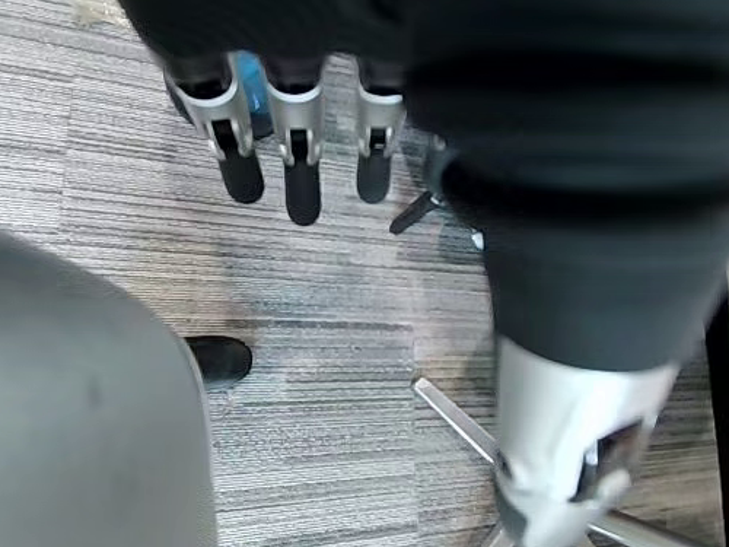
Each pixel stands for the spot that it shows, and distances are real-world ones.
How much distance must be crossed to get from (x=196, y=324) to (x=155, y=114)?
0.919 feet

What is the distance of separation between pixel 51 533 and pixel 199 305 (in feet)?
1.591

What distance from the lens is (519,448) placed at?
0.087m

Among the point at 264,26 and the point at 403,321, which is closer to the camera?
the point at 264,26

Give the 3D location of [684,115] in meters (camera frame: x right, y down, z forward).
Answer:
(0.032, -0.016, 0.046)

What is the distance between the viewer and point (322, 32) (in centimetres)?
6.5

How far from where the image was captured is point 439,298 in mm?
696

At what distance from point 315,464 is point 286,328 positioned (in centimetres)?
18.4

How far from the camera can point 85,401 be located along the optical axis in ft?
0.350

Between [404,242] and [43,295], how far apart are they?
60.0 cm

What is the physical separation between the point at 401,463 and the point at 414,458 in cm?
2.1

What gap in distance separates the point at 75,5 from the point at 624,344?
73.5cm

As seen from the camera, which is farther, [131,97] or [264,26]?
[131,97]

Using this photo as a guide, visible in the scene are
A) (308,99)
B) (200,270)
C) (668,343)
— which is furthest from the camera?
(200,270)

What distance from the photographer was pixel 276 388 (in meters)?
0.573

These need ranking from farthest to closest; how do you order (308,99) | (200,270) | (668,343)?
(200,270)
(308,99)
(668,343)

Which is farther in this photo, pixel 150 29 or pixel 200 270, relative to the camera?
pixel 200 270

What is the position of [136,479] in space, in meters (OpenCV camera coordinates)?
(-0.061, 0.055, 0.115)

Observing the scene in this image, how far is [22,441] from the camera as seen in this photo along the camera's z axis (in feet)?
0.296

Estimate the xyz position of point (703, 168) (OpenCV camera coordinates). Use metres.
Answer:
(0.036, -0.011, 0.049)

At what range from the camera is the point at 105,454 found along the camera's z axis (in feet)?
0.354

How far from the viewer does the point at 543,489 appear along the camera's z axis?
90 millimetres

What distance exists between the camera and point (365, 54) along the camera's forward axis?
0.224 feet
